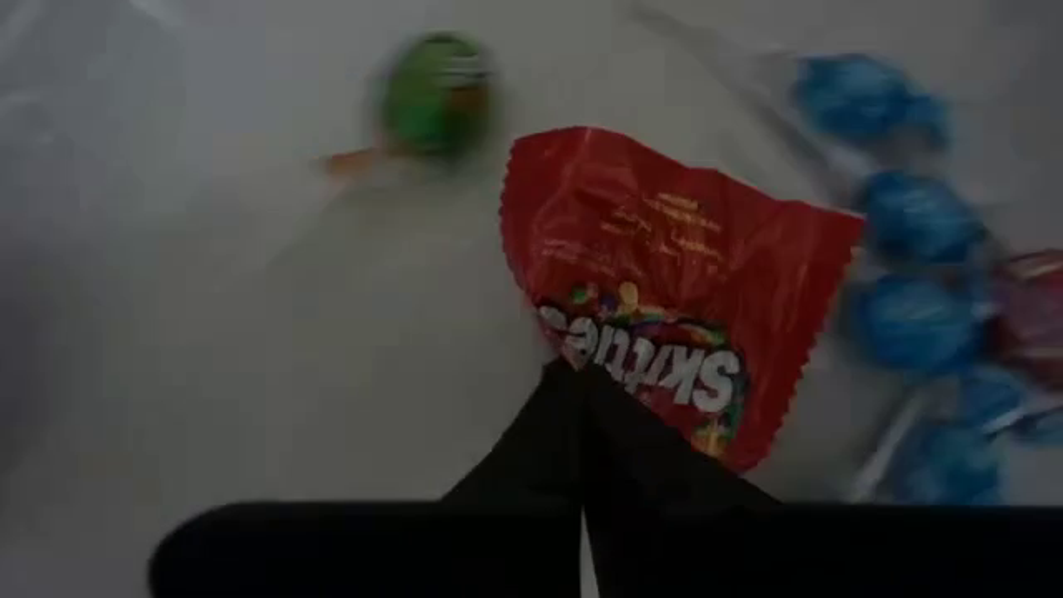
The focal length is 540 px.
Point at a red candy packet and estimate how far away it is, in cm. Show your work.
Pixel: (676, 271)
Opposite edges: (502, 221), (807, 348)
Span in pixels = √((807 − 502)² + (348 − 221)²) = 330 px
Actual span ≈ 7.0 cm
Depth = focal length × actual span ÷ span in pixels = 540 × 7.0 ÷ 330 = 11.5 cm
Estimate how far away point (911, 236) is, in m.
0.12
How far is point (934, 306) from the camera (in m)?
0.12
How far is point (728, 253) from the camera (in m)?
0.11
